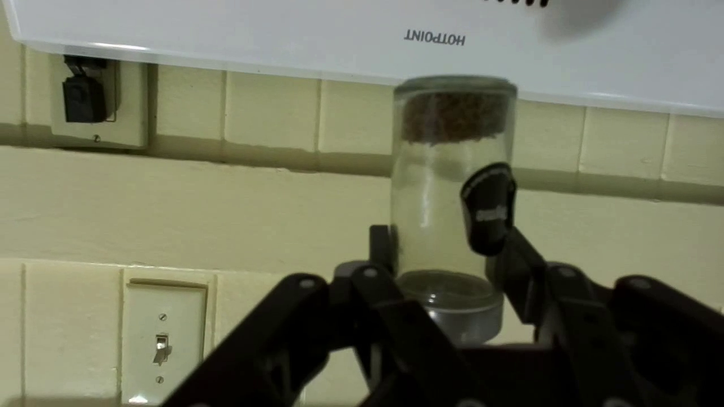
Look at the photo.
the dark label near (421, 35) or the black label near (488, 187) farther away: dark label
